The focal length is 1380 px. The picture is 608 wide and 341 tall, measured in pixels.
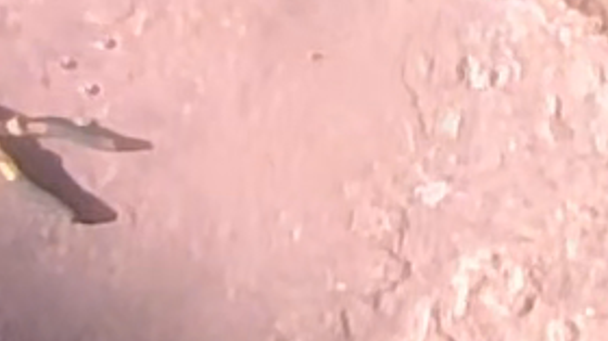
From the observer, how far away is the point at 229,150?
1.568m

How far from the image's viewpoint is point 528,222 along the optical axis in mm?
1532

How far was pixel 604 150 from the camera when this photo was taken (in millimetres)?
1547

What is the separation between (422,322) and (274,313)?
163 millimetres

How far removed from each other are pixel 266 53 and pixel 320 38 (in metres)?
0.066

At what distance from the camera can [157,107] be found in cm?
159.9

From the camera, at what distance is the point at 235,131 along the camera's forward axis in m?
1.579

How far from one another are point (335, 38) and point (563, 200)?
32.3 centimetres

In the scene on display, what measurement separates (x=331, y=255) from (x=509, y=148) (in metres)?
0.235

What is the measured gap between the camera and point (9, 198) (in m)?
1.571

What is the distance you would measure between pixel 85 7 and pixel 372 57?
1.137 feet

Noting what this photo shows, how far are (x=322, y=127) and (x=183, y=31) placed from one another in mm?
207

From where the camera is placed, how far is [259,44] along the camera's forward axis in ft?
5.280

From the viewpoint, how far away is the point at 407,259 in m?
1.531

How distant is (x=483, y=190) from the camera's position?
1.540 metres

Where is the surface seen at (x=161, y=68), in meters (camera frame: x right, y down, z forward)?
(-0.166, -0.119, 1.617)

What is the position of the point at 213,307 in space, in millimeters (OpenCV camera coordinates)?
(-100, 151, 1528)

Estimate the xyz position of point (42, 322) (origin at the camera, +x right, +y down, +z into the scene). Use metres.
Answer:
(-0.290, 0.168, 1.535)
